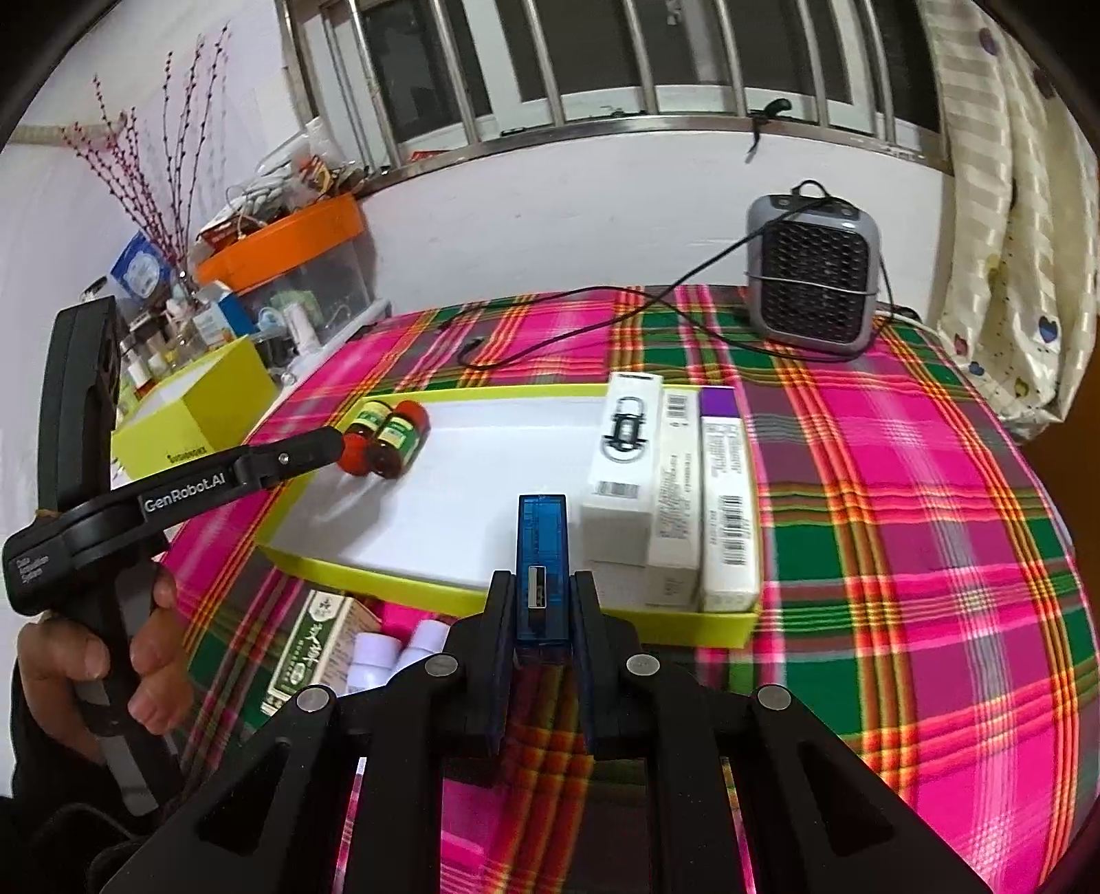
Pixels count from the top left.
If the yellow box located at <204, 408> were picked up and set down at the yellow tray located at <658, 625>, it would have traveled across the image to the right.
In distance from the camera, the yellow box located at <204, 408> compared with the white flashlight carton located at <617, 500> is farther.
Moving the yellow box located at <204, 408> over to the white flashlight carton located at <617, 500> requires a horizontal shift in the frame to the right.
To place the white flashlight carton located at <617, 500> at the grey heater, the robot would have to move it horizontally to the right in the image.
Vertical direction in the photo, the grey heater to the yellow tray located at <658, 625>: down.
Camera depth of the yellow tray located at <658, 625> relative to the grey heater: closer.
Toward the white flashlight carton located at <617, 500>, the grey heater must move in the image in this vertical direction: down.
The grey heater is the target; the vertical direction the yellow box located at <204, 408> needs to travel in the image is up.
